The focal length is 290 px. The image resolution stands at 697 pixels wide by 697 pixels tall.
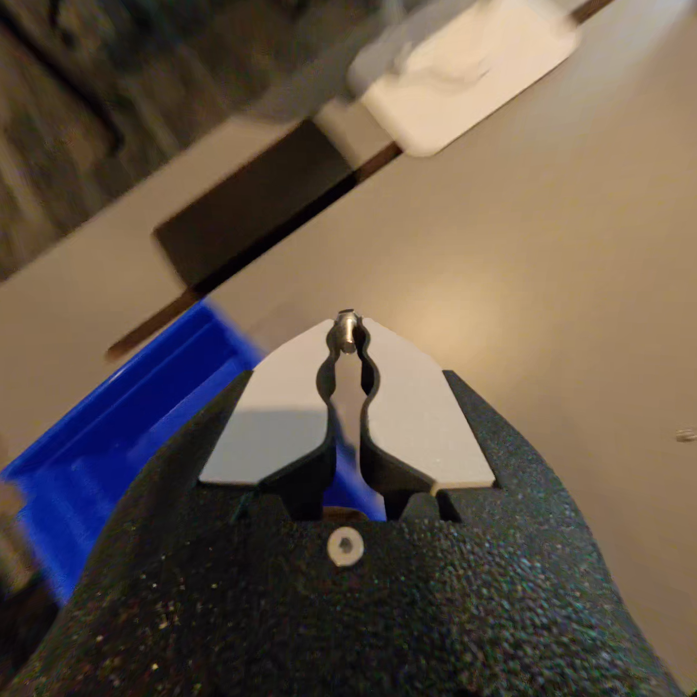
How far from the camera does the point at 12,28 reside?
41.07 inches

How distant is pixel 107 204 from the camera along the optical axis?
130.7cm

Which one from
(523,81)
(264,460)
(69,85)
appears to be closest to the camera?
(264,460)

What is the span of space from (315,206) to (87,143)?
5.645ft

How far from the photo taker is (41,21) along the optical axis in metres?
1.460

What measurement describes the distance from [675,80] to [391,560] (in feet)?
1.864

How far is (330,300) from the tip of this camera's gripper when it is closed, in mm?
197

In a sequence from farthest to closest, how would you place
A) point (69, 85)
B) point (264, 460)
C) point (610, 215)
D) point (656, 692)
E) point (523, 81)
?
1. point (69, 85)
2. point (523, 81)
3. point (610, 215)
4. point (264, 460)
5. point (656, 692)

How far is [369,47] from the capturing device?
0.365 meters

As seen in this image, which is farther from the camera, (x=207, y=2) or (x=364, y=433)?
(x=207, y=2)

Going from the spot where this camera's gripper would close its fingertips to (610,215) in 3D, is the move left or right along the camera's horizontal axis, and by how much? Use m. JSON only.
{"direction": "right", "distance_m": 0.285}

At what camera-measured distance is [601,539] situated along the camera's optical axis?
0.913ft

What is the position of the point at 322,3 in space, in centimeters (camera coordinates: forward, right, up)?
(132.3, -11.7, 156.3)

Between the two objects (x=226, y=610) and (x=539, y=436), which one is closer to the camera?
(x=226, y=610)

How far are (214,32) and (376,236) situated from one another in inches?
71.04

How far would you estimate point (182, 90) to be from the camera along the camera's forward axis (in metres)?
1.337

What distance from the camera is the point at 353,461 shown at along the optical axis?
308 millimetres

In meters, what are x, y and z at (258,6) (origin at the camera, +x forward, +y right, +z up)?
(1.356, -0.418, 1.586)

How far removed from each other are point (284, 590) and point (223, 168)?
442 mm

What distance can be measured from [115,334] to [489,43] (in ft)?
1.861

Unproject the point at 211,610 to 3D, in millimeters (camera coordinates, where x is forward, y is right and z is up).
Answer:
(43, -20, -38)

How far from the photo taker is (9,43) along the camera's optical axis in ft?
4.840

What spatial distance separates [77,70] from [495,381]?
227.8cm

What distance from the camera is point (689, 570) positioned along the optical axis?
0.882 feet

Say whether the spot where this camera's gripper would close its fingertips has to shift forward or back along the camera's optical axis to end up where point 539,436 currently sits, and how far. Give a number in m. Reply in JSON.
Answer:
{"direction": "forward", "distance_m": 0.152}

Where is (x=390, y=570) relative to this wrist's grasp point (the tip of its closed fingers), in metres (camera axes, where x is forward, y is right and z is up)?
(-0.097, 0.007, -0.045)
